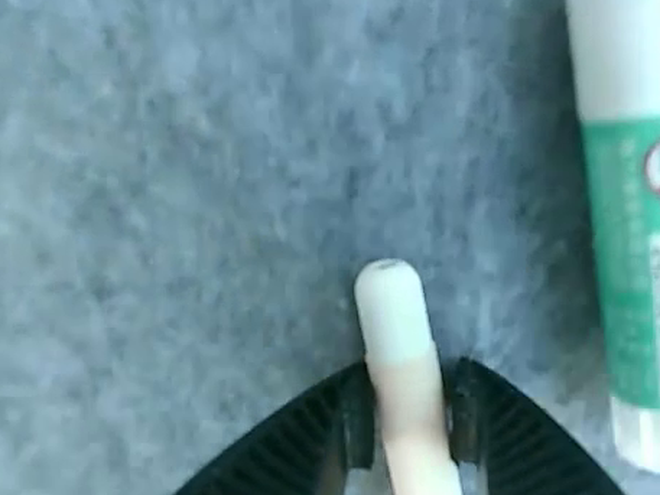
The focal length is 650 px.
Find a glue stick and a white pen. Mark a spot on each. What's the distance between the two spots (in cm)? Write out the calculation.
Glue stick: pixel (654, 199), depth ~ 9.5 cm
White pen: pixel (396, 332), depth ~ 10.8 cm
Difference across the image ~ 4.4 cm
Depth difference = 10.8 - 9.5 = 1.3 cm
Straight-line distance = sqrt(difference across the image**2 + depth difference**2) = sqrt(4.4**2 + 1.3**2) = 4.6 cm
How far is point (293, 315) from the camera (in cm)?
11.4
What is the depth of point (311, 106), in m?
0.104
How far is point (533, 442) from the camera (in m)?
0.098
